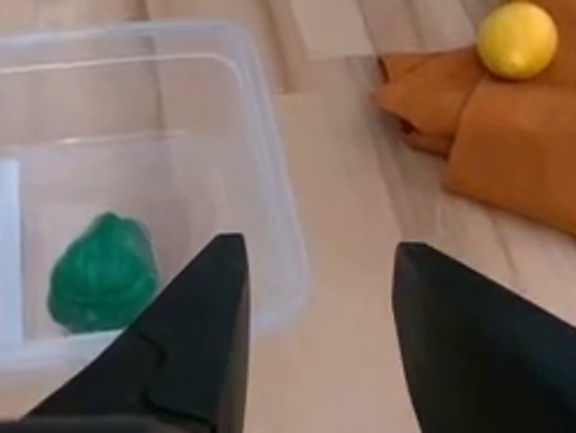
Prompt: Estimate depth: the lemon. (in centimetres)
Response: 42.7 centimetres

Prompt: Determine whether the lemon is narrower than 2.5 centimetres. Return a boolean.
Response: false

